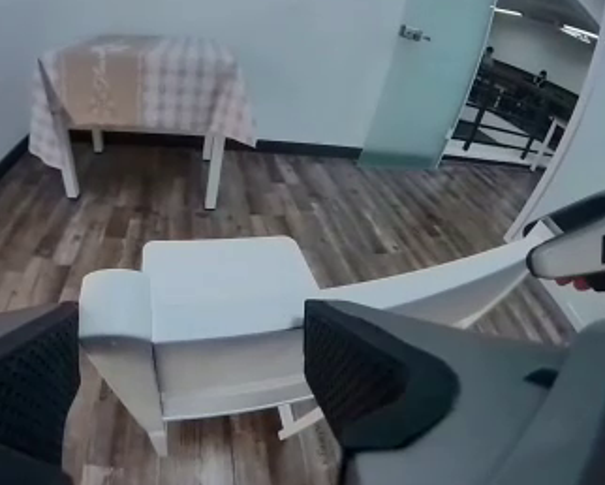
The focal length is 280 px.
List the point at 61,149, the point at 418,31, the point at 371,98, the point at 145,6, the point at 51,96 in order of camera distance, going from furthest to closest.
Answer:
1. the point at 371,98
2. the point at 418,31
3. the point at 145,6
4. the point at 61,149
5. the point at 51,96

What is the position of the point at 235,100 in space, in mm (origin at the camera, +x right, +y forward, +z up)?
(-230, 966, 532)

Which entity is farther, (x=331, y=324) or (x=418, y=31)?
(x=418, y=31)

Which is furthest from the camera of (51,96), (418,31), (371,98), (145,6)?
(371,98)

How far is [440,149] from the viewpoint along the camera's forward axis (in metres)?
2.411

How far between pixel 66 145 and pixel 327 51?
1616mm

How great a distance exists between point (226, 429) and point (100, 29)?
1.906 m

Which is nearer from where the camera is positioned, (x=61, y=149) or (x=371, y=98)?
(x=61, y=149)

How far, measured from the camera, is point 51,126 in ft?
2.462

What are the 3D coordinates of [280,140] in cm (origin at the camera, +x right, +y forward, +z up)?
(-12.8, 192.5, 70.8)

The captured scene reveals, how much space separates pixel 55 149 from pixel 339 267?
1.355 m

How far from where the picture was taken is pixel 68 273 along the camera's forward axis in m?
0.863

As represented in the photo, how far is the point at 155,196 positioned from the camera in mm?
1312

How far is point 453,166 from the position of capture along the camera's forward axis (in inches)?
109.23

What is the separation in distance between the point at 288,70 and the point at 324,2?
0.471 metres

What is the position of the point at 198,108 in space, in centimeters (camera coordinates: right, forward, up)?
(-38.0, 95.2, 51.1)

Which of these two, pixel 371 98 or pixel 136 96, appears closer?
pixel 136 96

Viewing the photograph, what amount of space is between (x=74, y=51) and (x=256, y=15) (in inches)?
41.84

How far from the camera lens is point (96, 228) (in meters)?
1.046

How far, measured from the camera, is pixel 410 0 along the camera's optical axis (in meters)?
1.479

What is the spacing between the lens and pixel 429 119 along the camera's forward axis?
214.0 cm

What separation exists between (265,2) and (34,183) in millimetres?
1684

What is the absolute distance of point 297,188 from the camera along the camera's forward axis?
1751mm
